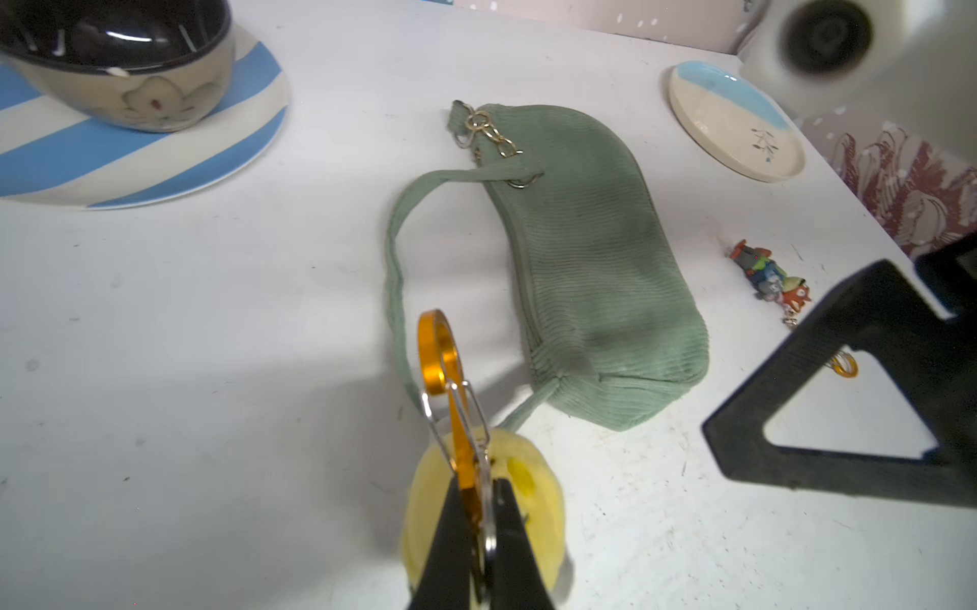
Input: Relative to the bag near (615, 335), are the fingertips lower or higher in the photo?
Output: Lower.
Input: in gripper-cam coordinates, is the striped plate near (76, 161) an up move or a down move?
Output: Up.
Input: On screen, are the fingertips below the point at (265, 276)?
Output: Yes.
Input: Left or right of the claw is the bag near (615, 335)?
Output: Right.
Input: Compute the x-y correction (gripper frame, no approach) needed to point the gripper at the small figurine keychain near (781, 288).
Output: Right: 11.1in, down: 2.0in.
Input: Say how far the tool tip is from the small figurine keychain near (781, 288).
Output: Approximately 14.4in.
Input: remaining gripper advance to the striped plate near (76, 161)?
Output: Approximately 5.8in.
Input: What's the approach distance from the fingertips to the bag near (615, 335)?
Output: Approximately 6.1in.
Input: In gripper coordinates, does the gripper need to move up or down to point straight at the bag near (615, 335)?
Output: Down.
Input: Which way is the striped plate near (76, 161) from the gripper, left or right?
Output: Left.
